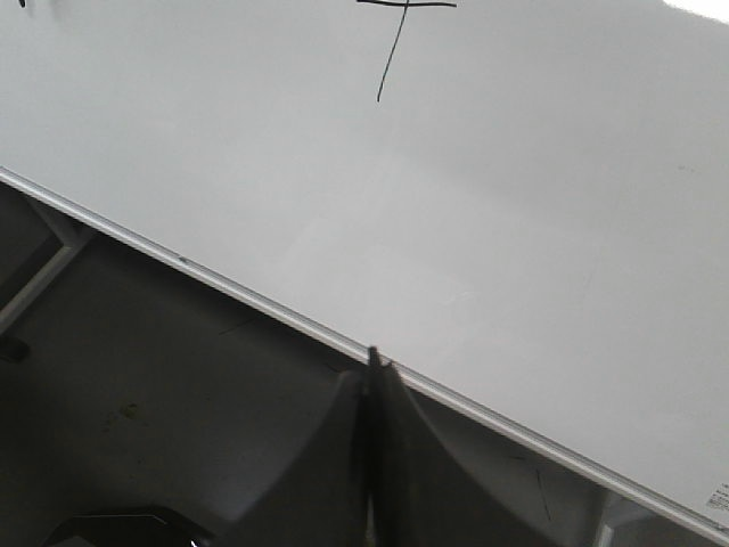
The surface at (x=190, y=517) is less than 50 centimeters from camera, true?
no
What's the camera's distance to the surface at (x=500, y=416)? Answer in centimeters.
around 48.4 centimeters
Ranking the surface at (x=253, y=206) and the surface at (x=693, y=58) by distance from the camera, which comes out farther?
the surface at (x=253, y=206)
